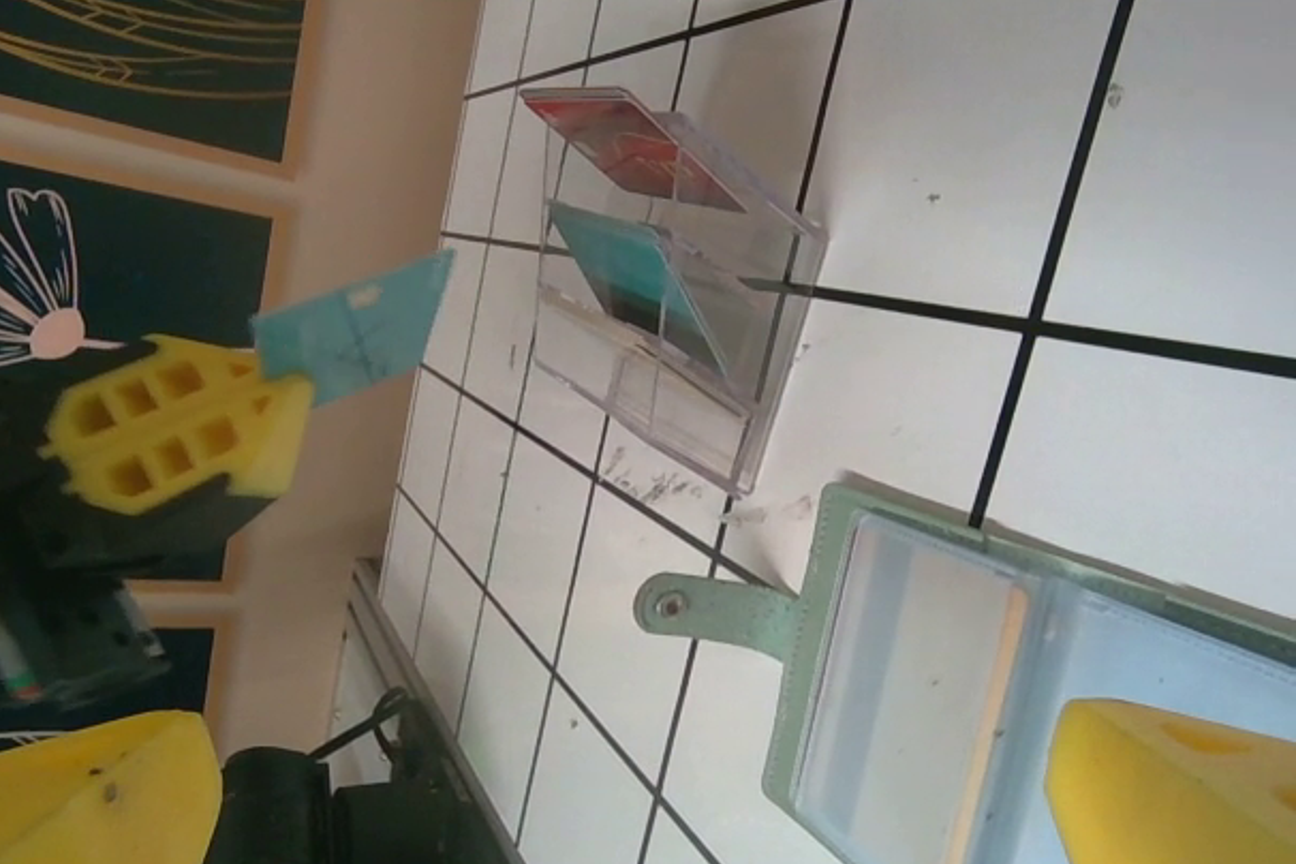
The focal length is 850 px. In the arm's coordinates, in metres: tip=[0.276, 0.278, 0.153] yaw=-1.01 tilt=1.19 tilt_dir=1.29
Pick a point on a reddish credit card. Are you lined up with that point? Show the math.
Reddish credit card: at (608, 129)
Going straight down, the gripper lands at: (1251, 718)
Offset right in the picture ≈ -0.112 m
Offset up in the picture ≈ 0.180 m
Picture right, in the arm's axes = (cos(yaw), sin(yaw)) = (cos(-1.01), sin(-1.01)) = (0.532, -0.847)
Picture up, in the arm's axes = (-sin(yaw), cos(yaw)) = (0.847, 0.532)
Move = offset right · picture right + offset up · picture up = -0.112 · (0.532, -0.847) + 0.180 · (0.847, 0.532) = (0.093, 0.191) m
Target = tip + move = (0.276, 0.278) + (0.093, 0.191) = (0.369, 0.469) m
Distance to move = √(0.093² + 0.191²) = 0.212 m
Lined up (within 0.02 m)? 0.212 ≥ 0.02, so no
